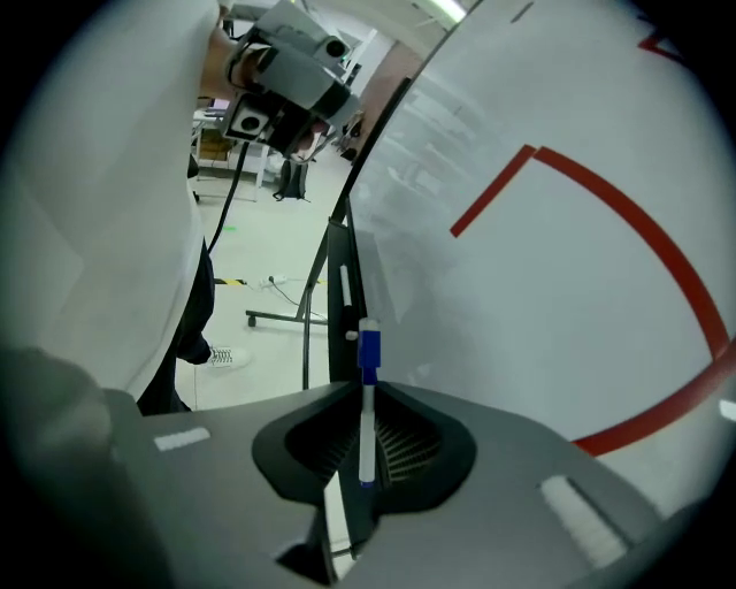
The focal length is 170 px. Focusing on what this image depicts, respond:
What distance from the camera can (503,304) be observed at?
0.08m

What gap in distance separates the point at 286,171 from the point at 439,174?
2.18 metres

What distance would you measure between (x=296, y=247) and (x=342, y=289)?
55.21 inches

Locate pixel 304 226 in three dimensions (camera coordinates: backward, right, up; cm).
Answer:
(-161.8, -65.5, 67.4)

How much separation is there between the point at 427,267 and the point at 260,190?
2.31 metres

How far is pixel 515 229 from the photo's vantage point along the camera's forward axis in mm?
75

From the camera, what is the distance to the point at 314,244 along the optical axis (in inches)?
61.03

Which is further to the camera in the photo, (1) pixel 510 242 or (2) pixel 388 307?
(2) pixel 388 307

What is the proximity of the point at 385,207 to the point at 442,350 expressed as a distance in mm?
189

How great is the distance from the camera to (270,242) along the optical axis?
4.385 feet

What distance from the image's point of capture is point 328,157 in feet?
10.22

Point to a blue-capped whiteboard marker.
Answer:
(366, 420)

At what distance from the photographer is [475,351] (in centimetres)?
8.7

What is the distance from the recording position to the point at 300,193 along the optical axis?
183.1 cm

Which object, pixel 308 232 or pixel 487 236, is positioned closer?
pixel 487 236

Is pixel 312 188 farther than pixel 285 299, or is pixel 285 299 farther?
pixel 312 188

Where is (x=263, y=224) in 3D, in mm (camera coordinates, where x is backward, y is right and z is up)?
(-1401, -975, 632)

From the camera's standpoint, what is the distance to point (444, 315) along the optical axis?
11.2 centimetres
